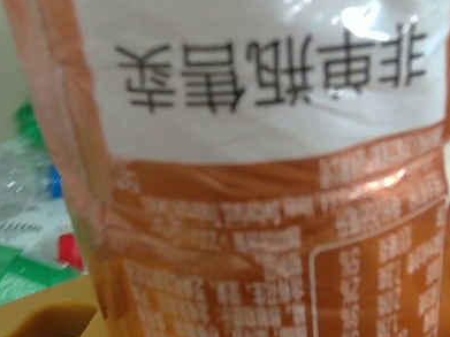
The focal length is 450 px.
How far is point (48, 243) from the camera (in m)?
0.378
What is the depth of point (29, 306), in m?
0.071
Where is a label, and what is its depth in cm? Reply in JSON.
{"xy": [271, 122], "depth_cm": 5.0}
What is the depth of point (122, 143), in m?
0.052
